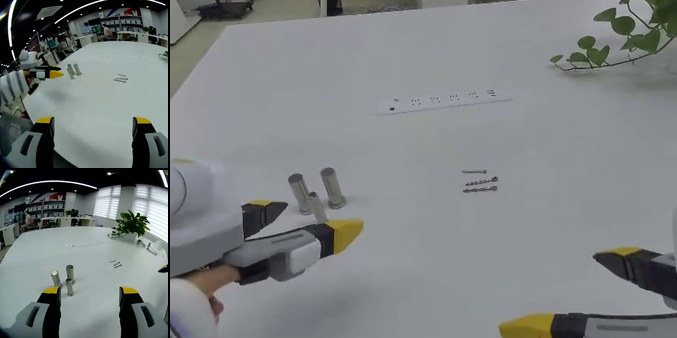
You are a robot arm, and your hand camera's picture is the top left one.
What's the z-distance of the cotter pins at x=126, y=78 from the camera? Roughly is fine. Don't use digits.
Twenty-seven centimetres.
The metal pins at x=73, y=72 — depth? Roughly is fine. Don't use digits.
Forty-one centimetres.
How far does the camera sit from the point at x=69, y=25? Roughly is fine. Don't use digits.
Four hundred forty-three centimetres.
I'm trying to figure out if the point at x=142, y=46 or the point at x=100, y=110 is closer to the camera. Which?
The point at x=100, y=110.
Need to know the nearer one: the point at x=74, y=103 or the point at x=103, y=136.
The point at x=103, y=136.
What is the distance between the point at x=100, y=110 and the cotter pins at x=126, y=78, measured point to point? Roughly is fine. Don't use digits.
Seventeen centimetres.
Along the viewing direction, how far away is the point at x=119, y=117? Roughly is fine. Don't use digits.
Seventeen centimetres.
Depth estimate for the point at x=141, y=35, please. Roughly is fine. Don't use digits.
One hundred fifty-one centimetres.
